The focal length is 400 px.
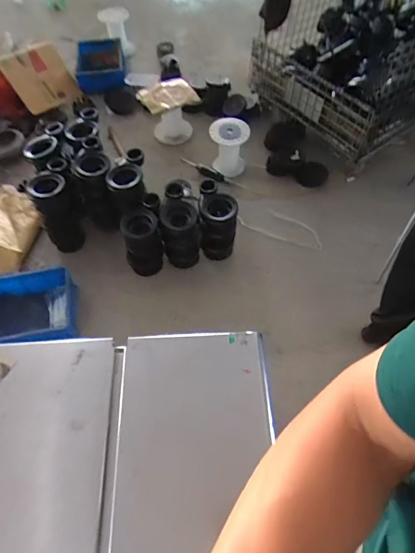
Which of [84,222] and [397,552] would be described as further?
[84,222]

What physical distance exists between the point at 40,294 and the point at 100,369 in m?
1.002

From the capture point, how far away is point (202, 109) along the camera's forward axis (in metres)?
2.189

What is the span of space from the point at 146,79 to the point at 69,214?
1.014m

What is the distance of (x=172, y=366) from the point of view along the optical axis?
73.3cm

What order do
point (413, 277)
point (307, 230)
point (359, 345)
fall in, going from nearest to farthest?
point (413, 277)
point (359, 345)
point (307, 230)

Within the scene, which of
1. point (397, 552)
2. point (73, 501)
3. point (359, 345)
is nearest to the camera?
point (397, 552)

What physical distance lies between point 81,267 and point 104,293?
170mm

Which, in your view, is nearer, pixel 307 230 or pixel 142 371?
pixel 142 371

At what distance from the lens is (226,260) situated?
1.703 metres

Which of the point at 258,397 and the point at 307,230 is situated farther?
the point at 307,230

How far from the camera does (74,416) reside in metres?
0.684

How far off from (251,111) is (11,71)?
129.0cm

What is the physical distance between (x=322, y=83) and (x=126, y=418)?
1.696 meters

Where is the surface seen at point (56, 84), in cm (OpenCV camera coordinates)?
(-78.8, -99.9, 208.8)

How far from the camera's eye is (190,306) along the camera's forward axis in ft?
5.123

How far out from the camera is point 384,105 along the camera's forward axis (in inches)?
67.72

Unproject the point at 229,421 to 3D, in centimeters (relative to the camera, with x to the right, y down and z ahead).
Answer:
(3.8, 25.8, 71.0)

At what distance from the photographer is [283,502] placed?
0.293m

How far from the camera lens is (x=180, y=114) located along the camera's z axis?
83.28 inches

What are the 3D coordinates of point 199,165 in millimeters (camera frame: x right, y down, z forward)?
(-41, -564, 2030)

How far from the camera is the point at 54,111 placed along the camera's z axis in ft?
6.769

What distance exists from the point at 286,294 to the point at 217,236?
37.1 cm
